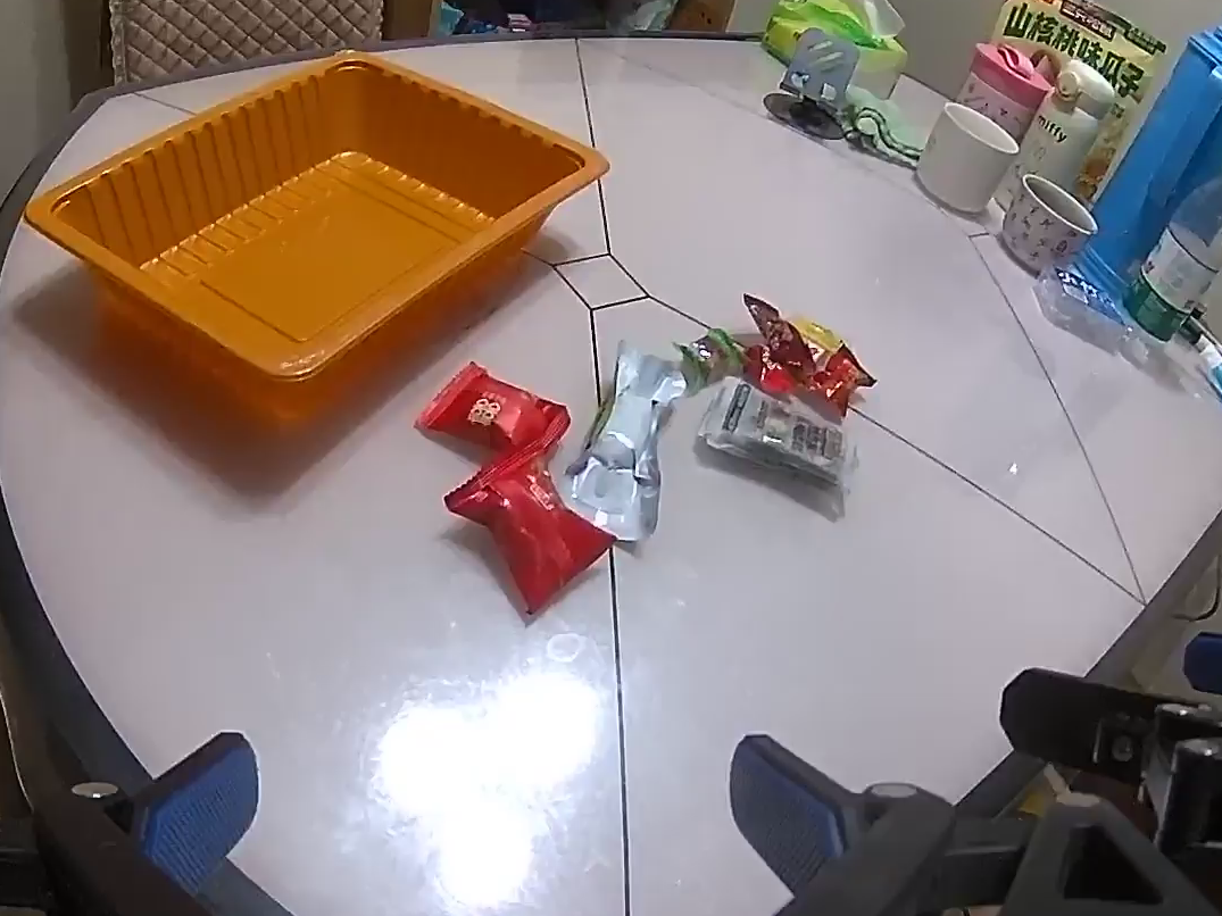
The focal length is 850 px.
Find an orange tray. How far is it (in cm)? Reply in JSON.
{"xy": [323, 213], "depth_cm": 50.6}
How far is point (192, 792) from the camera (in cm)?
10.9
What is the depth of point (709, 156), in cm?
64.5
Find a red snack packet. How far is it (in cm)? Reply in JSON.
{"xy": [545, 541], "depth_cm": 36.1}
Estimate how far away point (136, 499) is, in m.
0.371
